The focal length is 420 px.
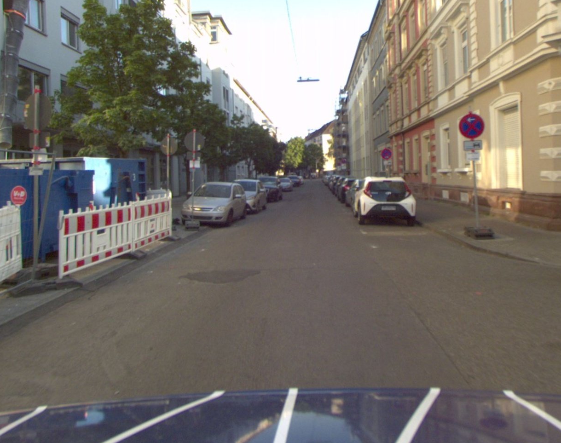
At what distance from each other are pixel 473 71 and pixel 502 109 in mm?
2522

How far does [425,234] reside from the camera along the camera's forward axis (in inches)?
465

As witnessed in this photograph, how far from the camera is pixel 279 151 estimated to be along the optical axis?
58260mm

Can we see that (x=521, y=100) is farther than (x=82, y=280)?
Yes

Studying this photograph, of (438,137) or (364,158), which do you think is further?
(364,158)

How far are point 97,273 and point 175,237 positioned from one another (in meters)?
4.25

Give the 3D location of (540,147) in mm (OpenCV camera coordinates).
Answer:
(6506, -1829, 10074)

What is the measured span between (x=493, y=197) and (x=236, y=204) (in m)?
8.39

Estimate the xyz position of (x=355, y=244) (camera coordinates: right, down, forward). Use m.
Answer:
(1.86, 0.54, 10.16)

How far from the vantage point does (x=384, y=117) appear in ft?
111

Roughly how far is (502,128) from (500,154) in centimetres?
81

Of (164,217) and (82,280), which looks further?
(164,217)

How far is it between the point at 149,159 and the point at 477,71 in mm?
20923

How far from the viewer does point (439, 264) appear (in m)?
7.90

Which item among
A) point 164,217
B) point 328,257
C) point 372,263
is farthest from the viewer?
point 164,217

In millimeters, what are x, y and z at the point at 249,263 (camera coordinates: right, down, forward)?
(-567, 802, 8321)

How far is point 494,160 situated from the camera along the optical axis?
41.9 feet

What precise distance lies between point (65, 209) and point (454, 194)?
574 inches

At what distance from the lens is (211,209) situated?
1349 cm

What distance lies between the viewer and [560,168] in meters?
9.39

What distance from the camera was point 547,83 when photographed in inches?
374

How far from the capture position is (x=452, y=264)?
787cm

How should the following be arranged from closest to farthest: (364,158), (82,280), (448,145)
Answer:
(82,280) < (448,145) < (364,158)
